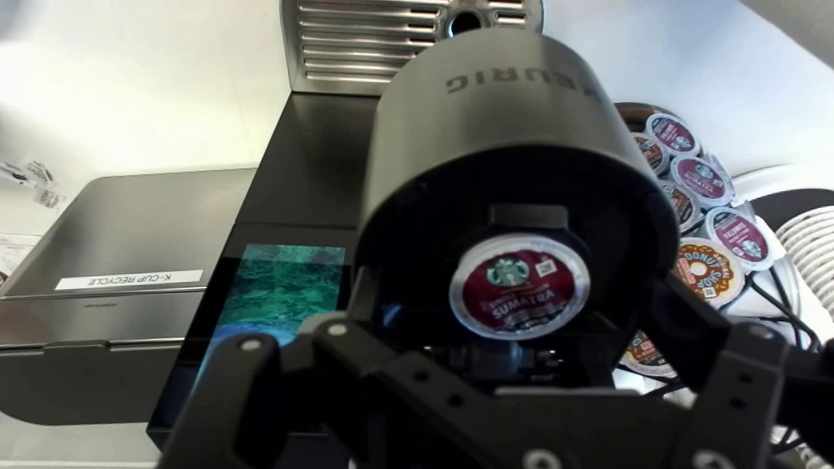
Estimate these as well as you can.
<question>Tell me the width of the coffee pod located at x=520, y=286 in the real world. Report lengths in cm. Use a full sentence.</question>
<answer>From the image, the width of the coffee pod located at x=520, y=286 is estimated at 5 centimetres.</answer>
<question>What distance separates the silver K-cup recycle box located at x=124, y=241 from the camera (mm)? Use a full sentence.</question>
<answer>The distance from the camera to the silver K-cup recycle box located at x=124, y=241 is 424 millimetres.</answer>
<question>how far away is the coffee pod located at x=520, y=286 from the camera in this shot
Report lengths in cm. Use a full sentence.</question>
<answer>From the viewpoint of this photo, the coffee pod located at x=520, y=286 is 17 centimetres away.</answer>
